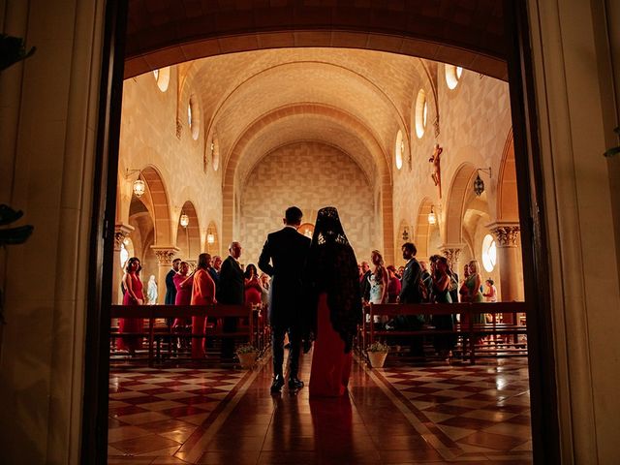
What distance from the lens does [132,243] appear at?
24047mm

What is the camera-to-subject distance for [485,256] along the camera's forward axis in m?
22.4

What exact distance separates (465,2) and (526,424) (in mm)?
4223

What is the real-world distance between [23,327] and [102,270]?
417 millimetres

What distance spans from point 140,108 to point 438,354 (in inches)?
305

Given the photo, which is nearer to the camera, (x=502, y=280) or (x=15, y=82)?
(x=15, y=82)

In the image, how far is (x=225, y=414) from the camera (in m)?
4.12

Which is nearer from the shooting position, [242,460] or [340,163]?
[242,460]

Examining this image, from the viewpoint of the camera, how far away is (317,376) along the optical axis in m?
4.92

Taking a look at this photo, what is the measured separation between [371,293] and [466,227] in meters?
14.8

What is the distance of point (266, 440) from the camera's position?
10.9ft

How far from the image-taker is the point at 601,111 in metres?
2.55

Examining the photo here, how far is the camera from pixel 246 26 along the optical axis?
609 cm

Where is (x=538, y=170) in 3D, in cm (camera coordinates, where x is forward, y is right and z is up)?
(260, 109, 30)

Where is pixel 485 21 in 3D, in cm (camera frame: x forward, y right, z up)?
(588, 189, 227)

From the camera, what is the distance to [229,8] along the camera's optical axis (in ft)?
19.7

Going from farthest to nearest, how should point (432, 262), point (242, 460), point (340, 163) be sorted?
point (340, 163) > point (432, 262) > point (242, 460)

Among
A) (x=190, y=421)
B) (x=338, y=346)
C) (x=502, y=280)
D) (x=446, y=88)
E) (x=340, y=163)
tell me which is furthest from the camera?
(x=340, y=163)

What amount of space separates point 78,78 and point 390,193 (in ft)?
65.5

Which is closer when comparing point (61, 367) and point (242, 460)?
point (61, 367)

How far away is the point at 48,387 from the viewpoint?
235cm

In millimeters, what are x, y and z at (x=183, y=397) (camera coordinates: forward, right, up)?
(4859, -1126, -1471)

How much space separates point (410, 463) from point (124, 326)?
6868 mm
